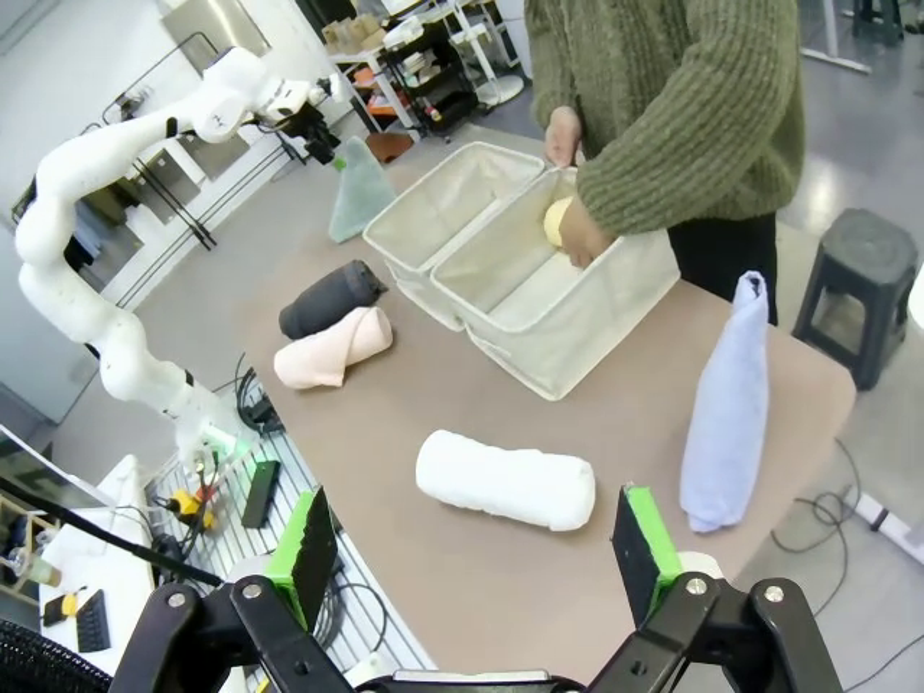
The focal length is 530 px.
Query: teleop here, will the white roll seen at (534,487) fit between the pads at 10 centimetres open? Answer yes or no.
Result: Yes.
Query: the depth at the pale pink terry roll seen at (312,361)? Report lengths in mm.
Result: Around 864 millimetres.
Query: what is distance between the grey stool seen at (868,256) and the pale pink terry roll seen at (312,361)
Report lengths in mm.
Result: Around 1366 millimetres.
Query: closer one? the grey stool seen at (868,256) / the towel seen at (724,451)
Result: The towel.
